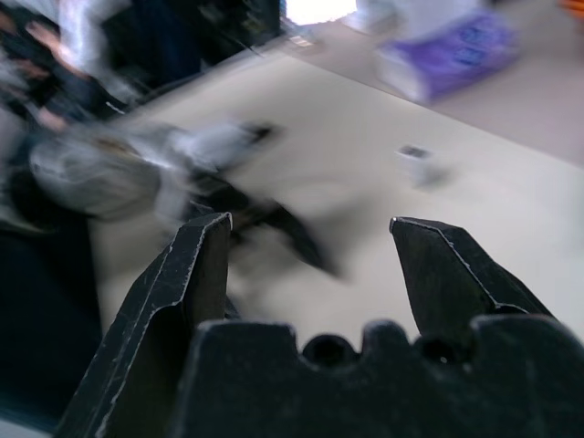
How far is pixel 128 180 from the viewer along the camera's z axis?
0.329 meters

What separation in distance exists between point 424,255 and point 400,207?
0.237 metres

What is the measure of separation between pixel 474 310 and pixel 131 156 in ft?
0.993

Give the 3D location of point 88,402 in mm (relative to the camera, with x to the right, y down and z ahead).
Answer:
(-33, 31, 60)

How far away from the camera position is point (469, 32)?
40.6 centimetres

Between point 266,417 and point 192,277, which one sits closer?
point 266,417

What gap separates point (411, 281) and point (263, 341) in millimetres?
52

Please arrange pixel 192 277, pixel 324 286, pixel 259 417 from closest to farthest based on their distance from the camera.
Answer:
pixel 259 417 → pixel 192 277 → pixel 324 286

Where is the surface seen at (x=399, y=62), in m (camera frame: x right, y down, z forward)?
(0.131, -0.181, 0.420)

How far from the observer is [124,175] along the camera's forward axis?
32.4cm

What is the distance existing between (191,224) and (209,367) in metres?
0.040

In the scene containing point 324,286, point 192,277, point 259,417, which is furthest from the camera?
point 324,286

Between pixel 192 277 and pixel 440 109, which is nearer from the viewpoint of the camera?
pixel 192 277

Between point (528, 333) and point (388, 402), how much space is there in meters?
0.030

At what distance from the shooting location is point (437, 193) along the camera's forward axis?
0.314 meters

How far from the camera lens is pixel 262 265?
1.035 feet

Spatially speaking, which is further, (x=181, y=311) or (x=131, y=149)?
(x=131, y=149)

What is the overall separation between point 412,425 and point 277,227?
260 millimetres

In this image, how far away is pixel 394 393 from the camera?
5.2 centimetres

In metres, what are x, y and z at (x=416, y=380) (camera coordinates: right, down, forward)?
(0.020, 0.025, 0.054)

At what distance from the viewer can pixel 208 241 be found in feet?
0.267

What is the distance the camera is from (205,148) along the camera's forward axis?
25.6 centimetres

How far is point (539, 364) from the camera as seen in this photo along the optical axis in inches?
2.24
